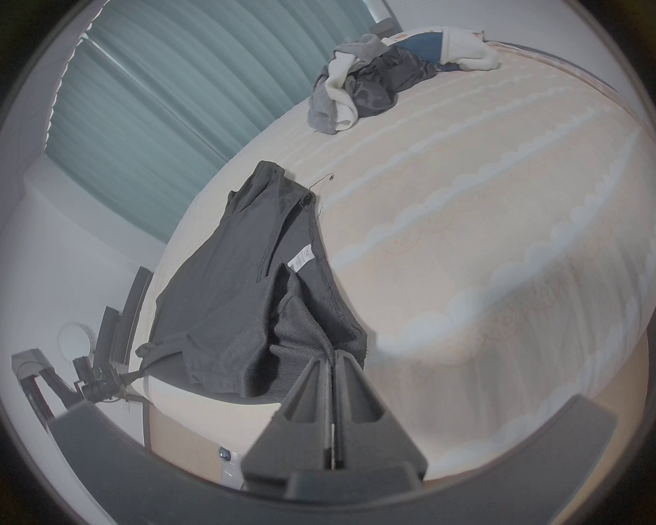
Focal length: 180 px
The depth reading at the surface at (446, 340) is 78 millimetres.
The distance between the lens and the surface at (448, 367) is 72 millimetres.
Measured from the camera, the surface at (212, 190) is 746 millimetres away.
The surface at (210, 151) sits 1249 millimetres from the camera.
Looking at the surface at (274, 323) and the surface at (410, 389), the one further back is the surface at (274, 323).
